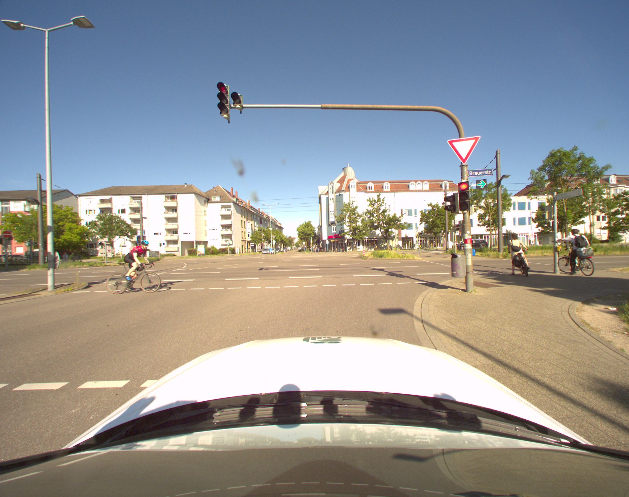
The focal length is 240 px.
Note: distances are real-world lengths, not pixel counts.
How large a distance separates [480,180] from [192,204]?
2397 inches

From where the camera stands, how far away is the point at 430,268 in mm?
13222

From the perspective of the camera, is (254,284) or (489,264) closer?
(254,284)

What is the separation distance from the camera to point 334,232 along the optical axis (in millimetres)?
55735

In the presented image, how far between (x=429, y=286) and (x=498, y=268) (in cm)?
717

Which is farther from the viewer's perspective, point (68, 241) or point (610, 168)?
point (68, 241)

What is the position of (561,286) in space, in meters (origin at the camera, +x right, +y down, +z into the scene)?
(7.08, 1.14, 6.86)

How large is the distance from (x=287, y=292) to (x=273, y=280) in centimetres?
257

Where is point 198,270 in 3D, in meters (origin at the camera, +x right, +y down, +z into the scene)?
(-7.99, 1.56, 15.60)

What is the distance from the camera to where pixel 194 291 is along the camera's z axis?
8228 mm

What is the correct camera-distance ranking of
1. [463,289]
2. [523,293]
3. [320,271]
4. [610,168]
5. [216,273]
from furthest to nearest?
[610,168], [216,273], [320,271], [463,289], [523,293]

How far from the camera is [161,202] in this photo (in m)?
55.9

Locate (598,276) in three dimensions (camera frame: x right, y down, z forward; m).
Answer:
(10.13, 1.06, 8.52)

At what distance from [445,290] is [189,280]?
10706 mm

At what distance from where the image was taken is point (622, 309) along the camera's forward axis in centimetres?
455

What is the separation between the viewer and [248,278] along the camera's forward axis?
11167 mm

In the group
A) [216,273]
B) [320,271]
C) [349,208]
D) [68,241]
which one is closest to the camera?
[320,271]

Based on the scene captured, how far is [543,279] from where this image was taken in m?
8.21

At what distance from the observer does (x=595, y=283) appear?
7.12 metres

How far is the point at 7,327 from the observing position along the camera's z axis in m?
4.67

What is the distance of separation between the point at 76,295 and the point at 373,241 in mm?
54287

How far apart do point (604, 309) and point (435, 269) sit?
24.8ft
